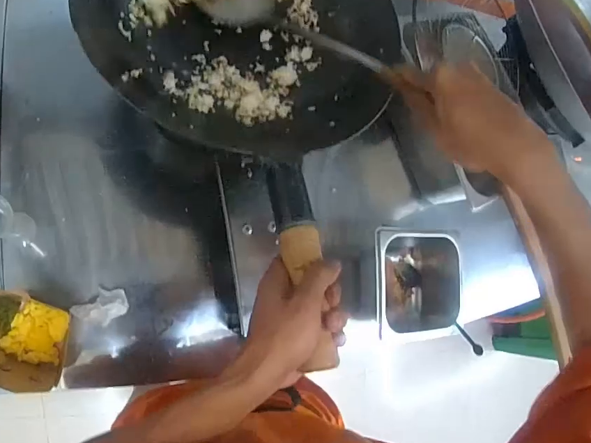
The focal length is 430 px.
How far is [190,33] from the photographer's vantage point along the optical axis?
50.8 cm

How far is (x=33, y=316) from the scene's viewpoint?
48.2cm

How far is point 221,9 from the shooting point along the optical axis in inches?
20.71

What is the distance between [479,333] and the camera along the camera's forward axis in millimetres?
1782

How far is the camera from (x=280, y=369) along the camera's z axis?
316 mm

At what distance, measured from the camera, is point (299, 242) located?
14.77 inches
